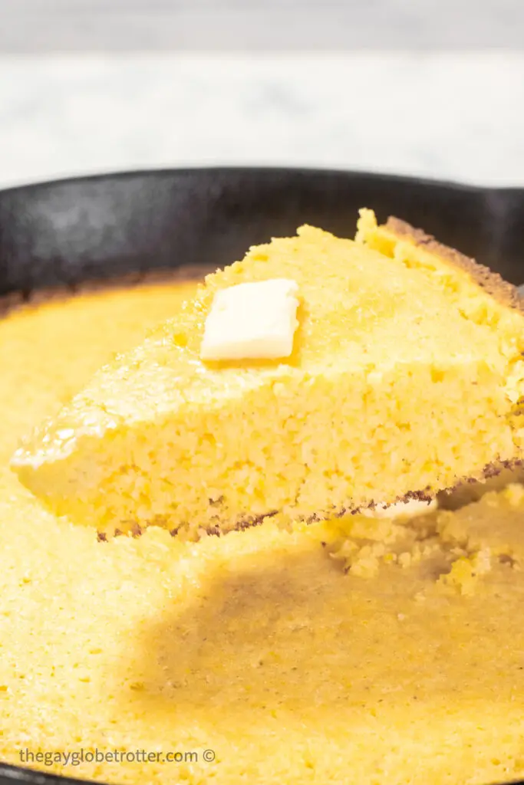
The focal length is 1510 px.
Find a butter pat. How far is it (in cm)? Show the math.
Position in the image: (252, 321)
Edge pixels: (200, 349), (296, 298)
Apparent size = sqrt((296 - 200)^2 + (349 - 298)^2) = 109 px
Physical size: about 2.3 cm
Depth = focal length * physical size / apparent size = 1510 * 2.3 / 109 = 31.9 cm
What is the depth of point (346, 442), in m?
0.323
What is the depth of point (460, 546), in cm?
38.1
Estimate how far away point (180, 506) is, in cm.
32.2
